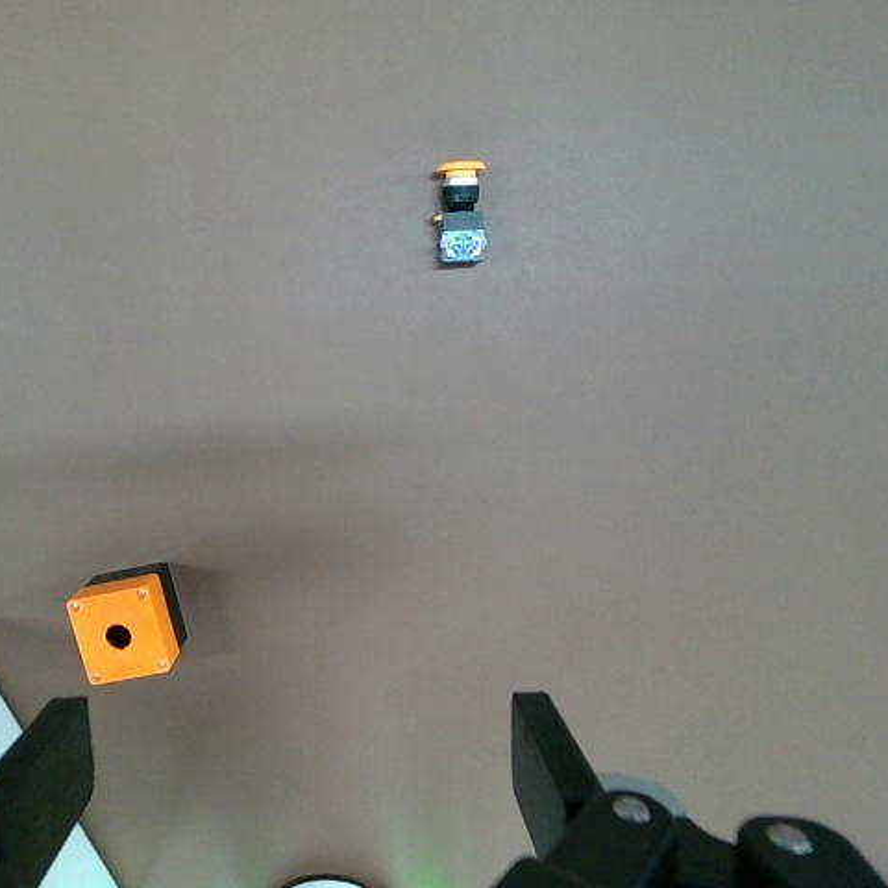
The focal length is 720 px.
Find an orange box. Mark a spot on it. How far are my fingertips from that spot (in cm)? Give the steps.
Where the fingertips would meet: pixel (301, 707), depth ~ 16.4 cm
Orange box: pixel (128, 624), depth ~ 59.5 cm
Ahead = object depth - fingertip depth = 59.5 - 16.4 = 43.1 cm
Right of the fingertips ~ -17.2 cm
Down from the fingertips ~ 8.8 cm
Distance = sqrt(ahead**2 + right**2 + down**2) = sqrt(43.1**2 + (-17.2)**2 + 8.8**2) = 47.2 cm
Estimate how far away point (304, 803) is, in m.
0.69
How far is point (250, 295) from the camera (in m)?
0.61
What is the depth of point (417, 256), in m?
0.60
